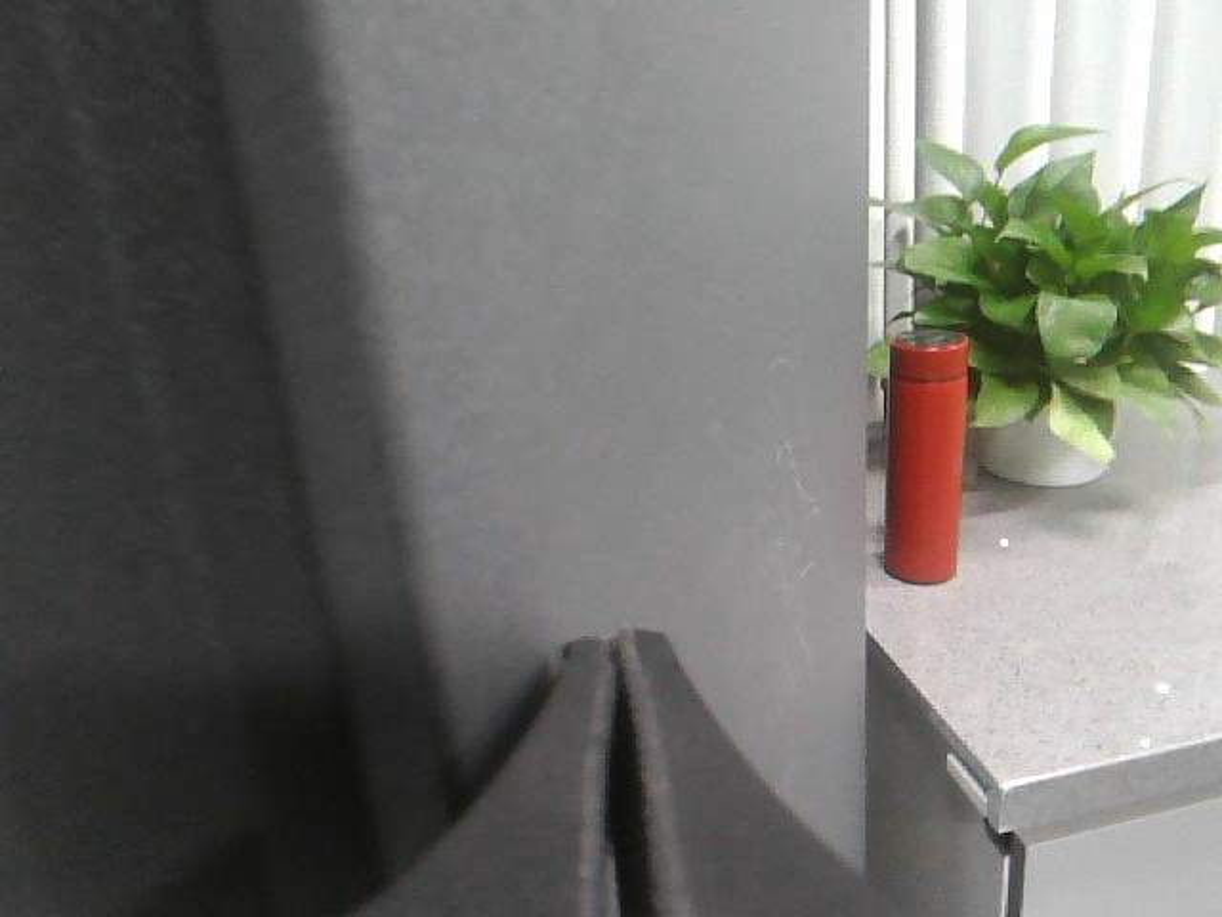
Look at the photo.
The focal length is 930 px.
What's the biggest dimension of the red bottle near <925, 457>, in mm? Answer: 226
Test: the red bottle near <925, 457> width greater than 100 millimetres? Return a boolean. Answer: false
Next: the grey counter near <1070, 650> or the potted plant near <1043, 287>, which is closer to the camera? Answer: grey counter
Give the 3D distance separating the red bottle near <925, 457> and the potted plant near <1043, 287>. Answer in mm. Answer: 223
